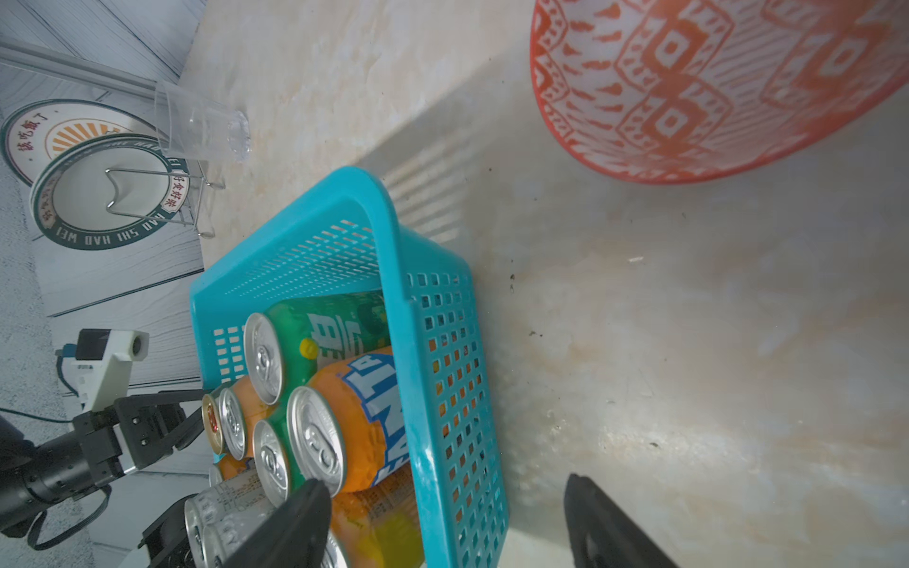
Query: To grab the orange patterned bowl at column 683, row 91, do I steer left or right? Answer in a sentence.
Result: Measured against the claw, the orange patterned bowl at column 683, row 91 lies right.
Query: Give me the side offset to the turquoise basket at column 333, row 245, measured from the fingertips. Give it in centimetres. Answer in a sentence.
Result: With respect to the gripper tips, the lateral displacement of the turquoise basket at column 333, row 245 is 7.5 centimetres to the left.
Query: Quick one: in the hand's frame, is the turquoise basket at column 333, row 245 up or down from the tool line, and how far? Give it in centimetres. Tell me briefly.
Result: Move the gripper 2.7 centimetres up.
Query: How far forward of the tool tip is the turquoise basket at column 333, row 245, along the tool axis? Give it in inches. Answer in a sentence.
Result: The gripper's remaining advance to be level with the turquoise basket at column 333, row 245 is 5.2 inches.
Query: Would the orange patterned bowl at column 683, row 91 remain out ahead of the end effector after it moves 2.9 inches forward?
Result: Yes.
